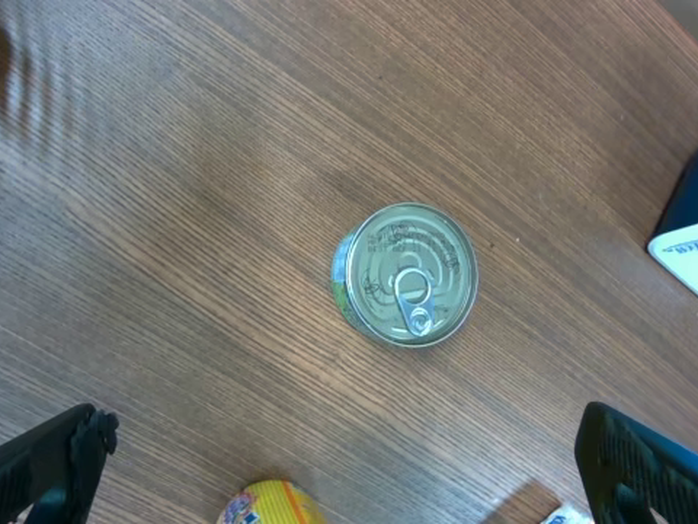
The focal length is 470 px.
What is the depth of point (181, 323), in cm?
24.3
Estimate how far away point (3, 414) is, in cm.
21.8
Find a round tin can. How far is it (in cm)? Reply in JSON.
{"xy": [404, 264], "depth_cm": 24.9}
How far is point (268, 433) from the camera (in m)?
0.251
